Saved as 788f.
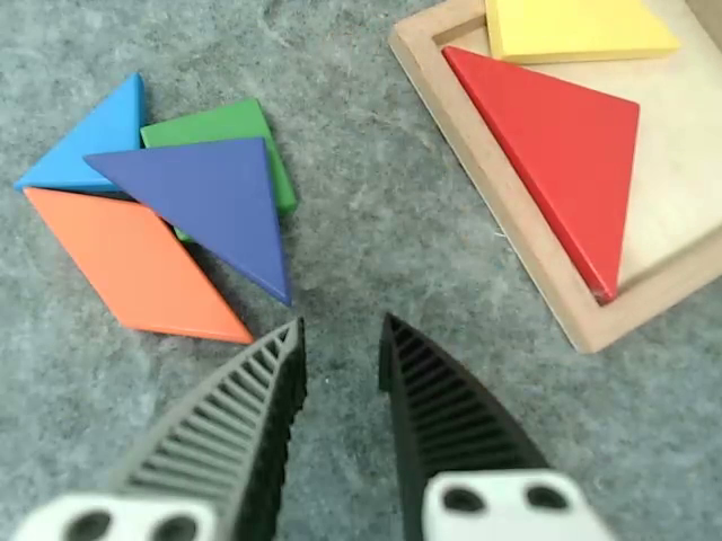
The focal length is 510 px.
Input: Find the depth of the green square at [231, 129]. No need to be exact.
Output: 14cm
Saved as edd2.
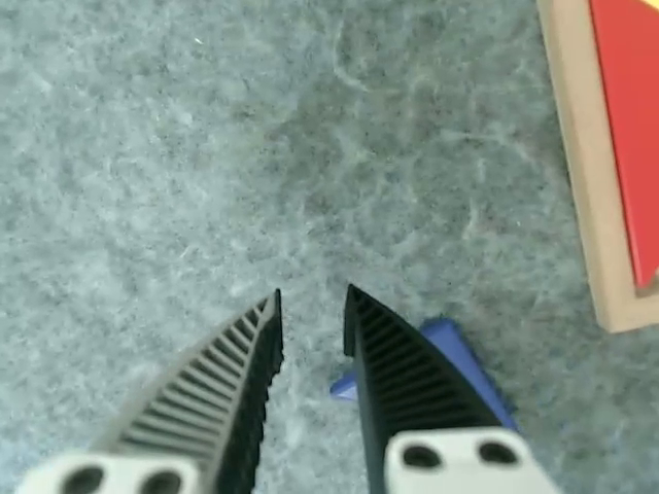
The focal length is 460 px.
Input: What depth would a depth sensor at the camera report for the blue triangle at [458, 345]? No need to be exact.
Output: 15cm
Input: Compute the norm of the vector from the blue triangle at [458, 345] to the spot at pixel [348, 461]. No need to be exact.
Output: 6cm
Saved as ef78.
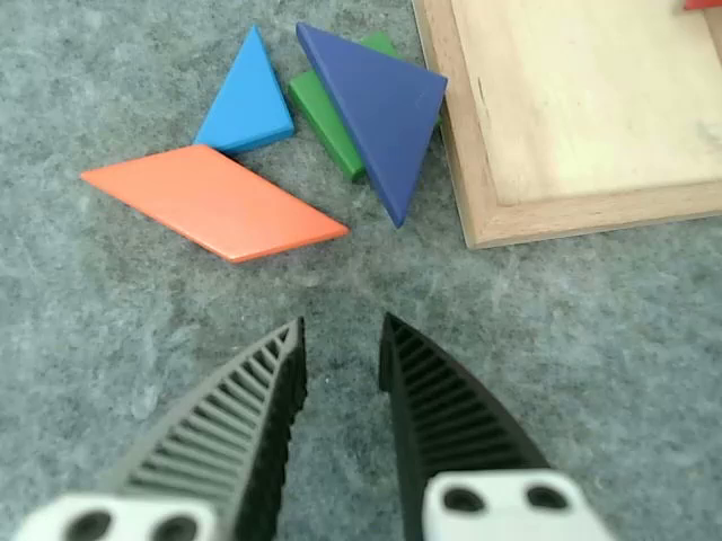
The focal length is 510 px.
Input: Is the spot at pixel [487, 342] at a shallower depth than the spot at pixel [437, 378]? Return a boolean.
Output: false
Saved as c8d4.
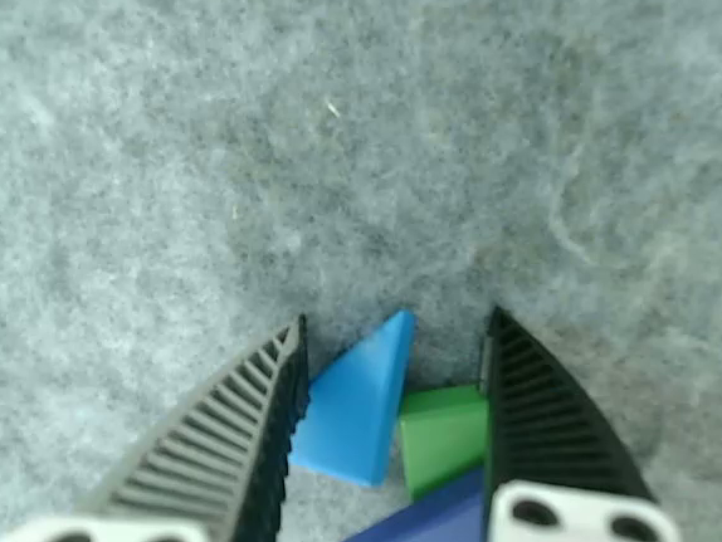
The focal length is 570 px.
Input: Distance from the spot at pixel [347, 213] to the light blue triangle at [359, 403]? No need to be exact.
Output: 4cm
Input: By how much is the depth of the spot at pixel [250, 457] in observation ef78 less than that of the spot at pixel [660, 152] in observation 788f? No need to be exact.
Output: 7cm
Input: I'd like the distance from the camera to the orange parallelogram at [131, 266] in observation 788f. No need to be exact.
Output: 13cm
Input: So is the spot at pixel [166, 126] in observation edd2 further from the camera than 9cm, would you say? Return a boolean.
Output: true
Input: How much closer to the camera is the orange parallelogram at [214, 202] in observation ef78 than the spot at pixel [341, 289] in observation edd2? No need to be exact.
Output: 2cm
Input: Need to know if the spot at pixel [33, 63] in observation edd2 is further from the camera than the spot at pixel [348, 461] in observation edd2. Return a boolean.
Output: false
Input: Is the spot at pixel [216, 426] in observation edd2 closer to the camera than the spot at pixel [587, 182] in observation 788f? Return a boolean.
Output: true
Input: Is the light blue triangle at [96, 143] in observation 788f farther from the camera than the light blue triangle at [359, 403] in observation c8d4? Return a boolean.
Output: true
